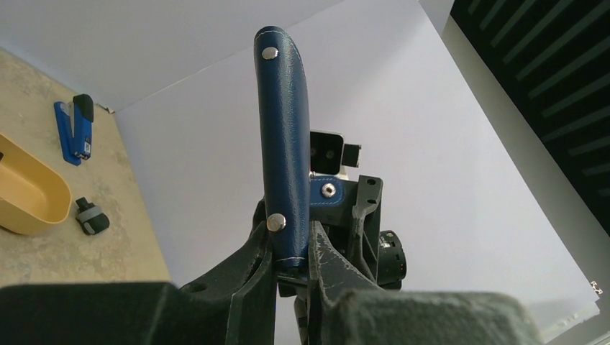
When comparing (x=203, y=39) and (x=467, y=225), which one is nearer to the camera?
(x=467, y=225)

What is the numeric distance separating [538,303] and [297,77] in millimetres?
831

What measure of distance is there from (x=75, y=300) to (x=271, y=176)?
0.088m

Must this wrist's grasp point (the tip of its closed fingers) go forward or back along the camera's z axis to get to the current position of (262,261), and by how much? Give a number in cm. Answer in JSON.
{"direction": "back", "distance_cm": 5.5}

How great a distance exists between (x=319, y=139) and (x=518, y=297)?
675mm

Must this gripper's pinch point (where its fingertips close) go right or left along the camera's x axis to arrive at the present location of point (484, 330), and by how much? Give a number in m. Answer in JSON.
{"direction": "right", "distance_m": 0.025}

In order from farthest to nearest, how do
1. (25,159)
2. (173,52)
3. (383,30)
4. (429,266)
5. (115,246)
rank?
(383,30)
(173,52)
(429,266)
(115,246)
(25,159)

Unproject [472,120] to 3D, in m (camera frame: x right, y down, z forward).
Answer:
(0.425, -0.144, 0.798)

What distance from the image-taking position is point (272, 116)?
122 millimetres

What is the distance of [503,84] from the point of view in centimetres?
206.1

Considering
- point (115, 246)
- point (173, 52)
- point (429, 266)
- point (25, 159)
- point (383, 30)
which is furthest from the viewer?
point (383, 30)

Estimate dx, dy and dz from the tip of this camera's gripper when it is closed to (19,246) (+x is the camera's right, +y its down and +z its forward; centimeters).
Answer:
(-38.1, 7.1, 26.2)

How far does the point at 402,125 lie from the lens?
31.75 inches

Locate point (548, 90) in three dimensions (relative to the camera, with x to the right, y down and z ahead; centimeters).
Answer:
(145.3, -51.9, 185.8)

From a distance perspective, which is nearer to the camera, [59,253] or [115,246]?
[59,253]

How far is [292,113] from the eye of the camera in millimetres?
124

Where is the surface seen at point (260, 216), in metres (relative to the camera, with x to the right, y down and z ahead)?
(-0.027, 0.023, 0.170)

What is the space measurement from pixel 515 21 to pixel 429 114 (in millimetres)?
1669

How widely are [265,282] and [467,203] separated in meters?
0.782

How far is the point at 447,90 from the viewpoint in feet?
2.690

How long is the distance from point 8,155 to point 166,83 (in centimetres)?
49.5

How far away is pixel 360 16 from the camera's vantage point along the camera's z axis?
890mm

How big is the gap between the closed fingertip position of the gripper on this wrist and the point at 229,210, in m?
0.659

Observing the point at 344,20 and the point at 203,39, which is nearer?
the point at 203,39

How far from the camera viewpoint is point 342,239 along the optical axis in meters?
0.254

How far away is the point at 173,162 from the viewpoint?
81.8cm

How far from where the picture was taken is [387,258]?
31.8 centimetres
